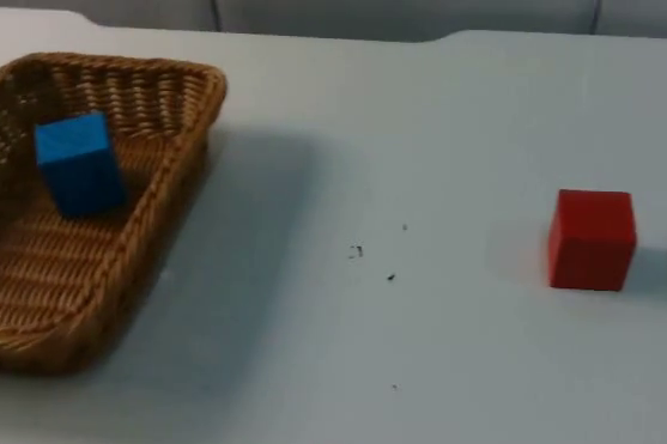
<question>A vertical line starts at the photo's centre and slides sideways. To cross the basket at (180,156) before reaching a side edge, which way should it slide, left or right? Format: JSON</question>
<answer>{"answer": "left"}</answer>
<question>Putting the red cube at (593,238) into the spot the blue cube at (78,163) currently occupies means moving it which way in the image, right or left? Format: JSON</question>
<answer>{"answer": "left"}</answer>
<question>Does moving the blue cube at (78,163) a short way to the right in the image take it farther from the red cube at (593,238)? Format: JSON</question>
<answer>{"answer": "no"}</answer>
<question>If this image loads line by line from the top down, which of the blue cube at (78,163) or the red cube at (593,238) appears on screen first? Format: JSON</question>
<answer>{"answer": "the blue cube"}</answer>
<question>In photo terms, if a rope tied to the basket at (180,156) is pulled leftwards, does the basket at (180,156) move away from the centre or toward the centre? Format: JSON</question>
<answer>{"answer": "away from the centre"}</answer>
